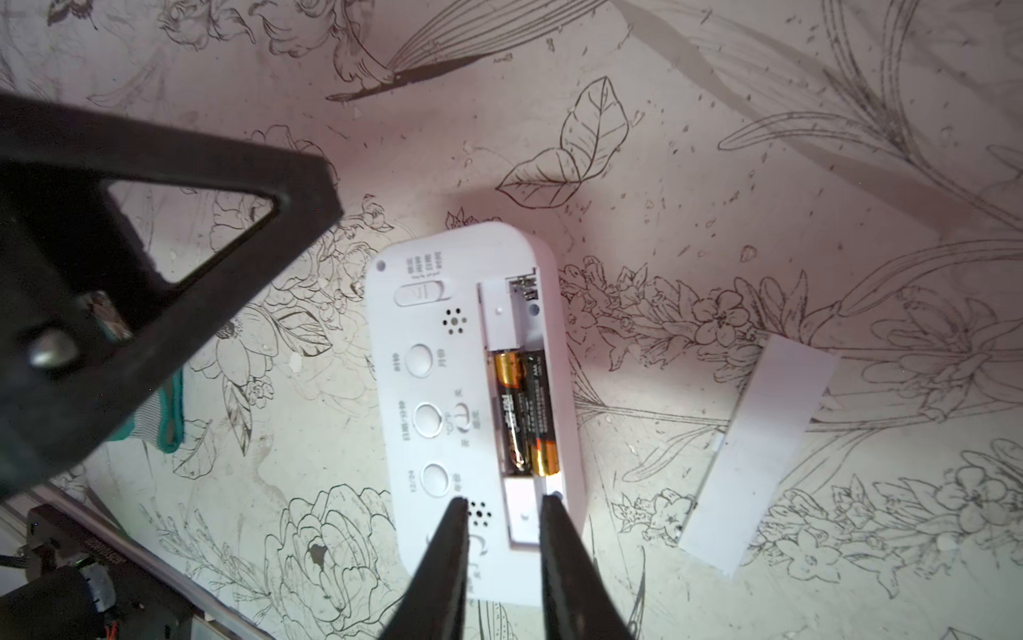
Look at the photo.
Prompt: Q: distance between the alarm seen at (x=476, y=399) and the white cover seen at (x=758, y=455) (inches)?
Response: 5in.

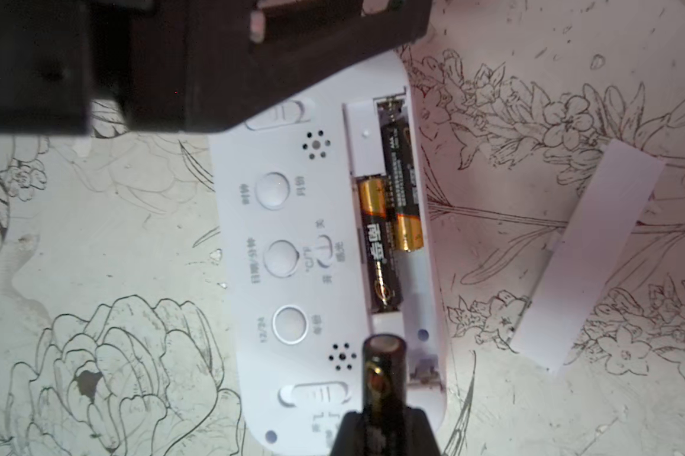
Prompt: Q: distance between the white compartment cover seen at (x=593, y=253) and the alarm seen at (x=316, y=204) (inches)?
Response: 5in.

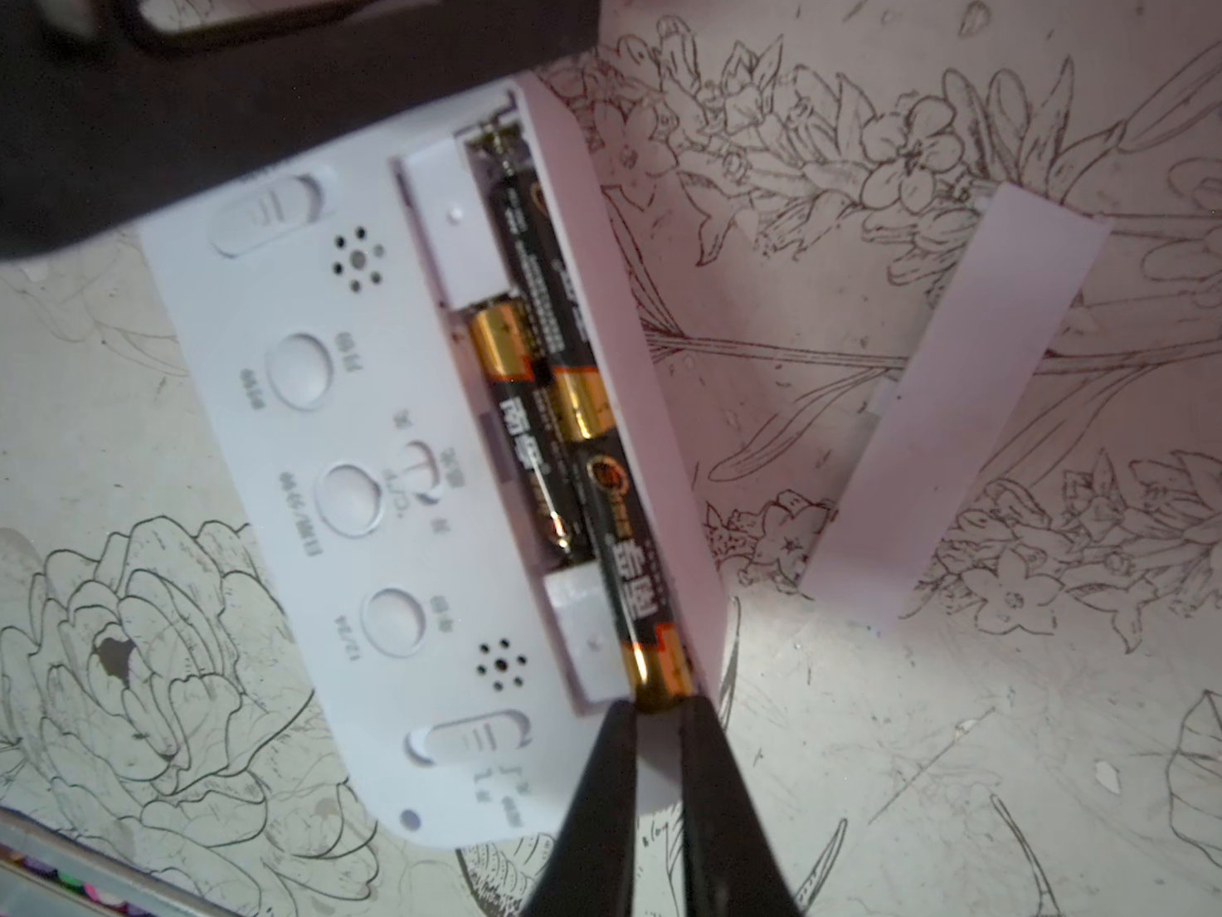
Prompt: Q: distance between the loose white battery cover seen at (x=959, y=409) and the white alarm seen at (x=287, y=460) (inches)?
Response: 5in.

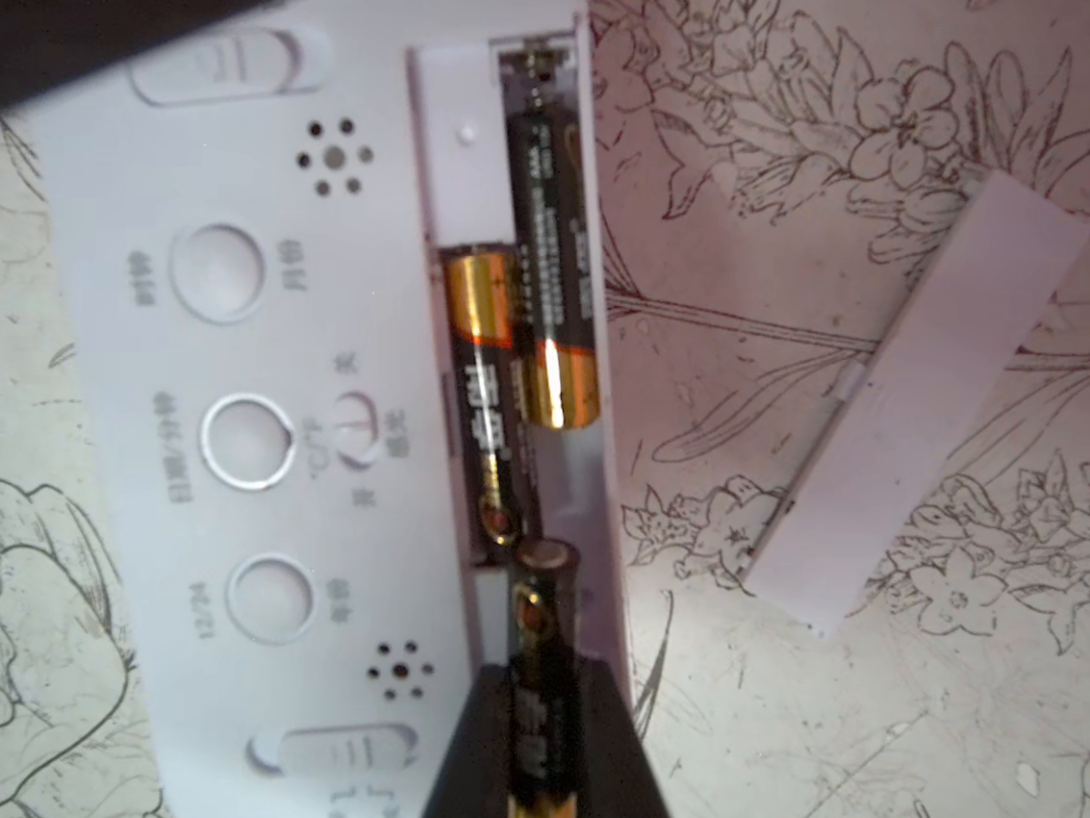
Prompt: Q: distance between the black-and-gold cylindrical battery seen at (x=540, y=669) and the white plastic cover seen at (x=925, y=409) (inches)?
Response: 4in.

